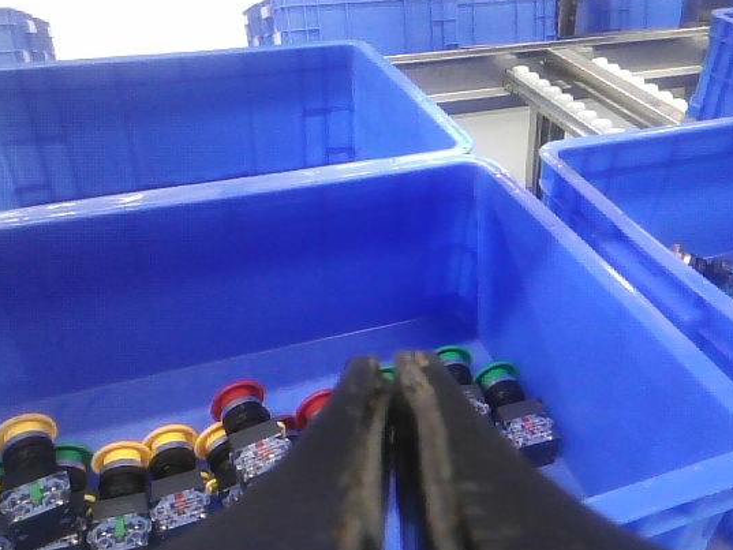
The red-capped button seen at (240,392) sits 469 mm from the camera.
Relative to the camera, the spot at (133,292) sits at a depth of 504 mm.
A string stretched from the red-capped button seen at (240,392) to the spot at (133,292) would measure 115 mm.
